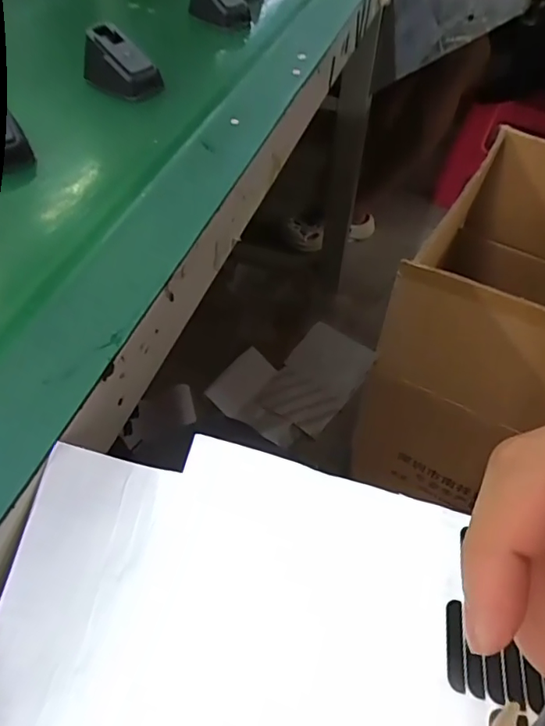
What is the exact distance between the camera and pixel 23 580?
21.9cm

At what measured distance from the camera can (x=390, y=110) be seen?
1.283 meters

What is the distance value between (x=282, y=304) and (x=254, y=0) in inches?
30.00

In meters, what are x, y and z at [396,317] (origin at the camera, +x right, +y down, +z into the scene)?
(0.148, -0.055, 0.620)

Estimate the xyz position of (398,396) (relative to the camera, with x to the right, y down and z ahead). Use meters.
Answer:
(0.168, 0.044, 0.693)

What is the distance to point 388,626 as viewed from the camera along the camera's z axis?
0.240 m

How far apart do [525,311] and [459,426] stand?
0.649 ft

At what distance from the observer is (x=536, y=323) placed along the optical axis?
0.526 meters

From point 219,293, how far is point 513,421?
2.808 feet

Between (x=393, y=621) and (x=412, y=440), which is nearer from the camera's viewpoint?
(x=393, y=621)

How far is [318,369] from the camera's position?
3.846 ft

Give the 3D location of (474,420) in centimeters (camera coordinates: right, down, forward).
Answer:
(25.3, 7.2, 65.0)

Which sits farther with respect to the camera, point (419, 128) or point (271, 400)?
point (419, 128)

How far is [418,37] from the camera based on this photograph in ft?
2.684

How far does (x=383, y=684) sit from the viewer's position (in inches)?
8.88

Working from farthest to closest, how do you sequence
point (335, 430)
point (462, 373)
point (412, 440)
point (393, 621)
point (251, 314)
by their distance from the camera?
1. point (251, 314)
2. point (335, 430)
3. point (412, 440)
4. point (462, 373)
5. point (393, 621)

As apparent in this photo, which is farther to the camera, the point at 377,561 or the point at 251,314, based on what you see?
the point at 251,314

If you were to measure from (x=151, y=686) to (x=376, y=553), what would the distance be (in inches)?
4.63

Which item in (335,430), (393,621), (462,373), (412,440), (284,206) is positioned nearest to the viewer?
(393,621)

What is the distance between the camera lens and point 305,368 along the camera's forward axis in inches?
46.10

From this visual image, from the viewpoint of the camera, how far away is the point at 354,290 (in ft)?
4.387

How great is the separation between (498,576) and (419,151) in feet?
5.045

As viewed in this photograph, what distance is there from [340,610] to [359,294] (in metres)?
1.172
